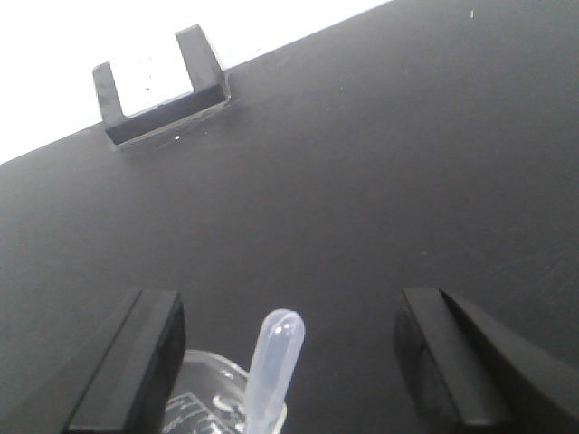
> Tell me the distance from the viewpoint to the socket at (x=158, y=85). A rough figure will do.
53 centimeters
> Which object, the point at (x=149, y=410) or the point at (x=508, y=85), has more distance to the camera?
the point at (x=508, y=85)
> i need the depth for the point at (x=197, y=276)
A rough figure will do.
33 centimeters
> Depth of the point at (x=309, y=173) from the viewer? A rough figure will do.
38 centimeters
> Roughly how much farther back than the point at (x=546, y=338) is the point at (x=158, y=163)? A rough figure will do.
26 centimeters
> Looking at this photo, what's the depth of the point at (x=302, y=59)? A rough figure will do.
54 centimeters
